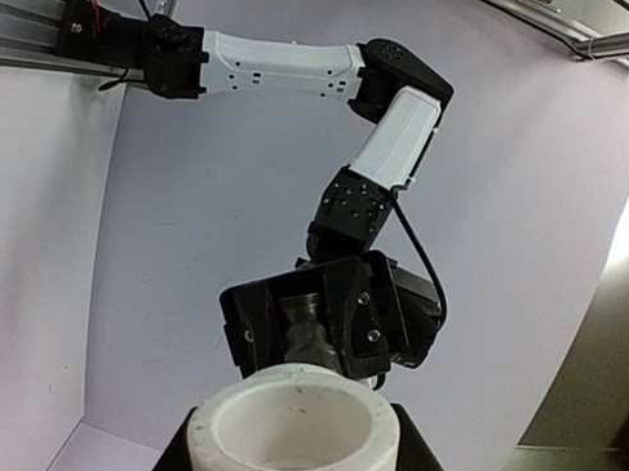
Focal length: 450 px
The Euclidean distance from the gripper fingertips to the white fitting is 2 cm.
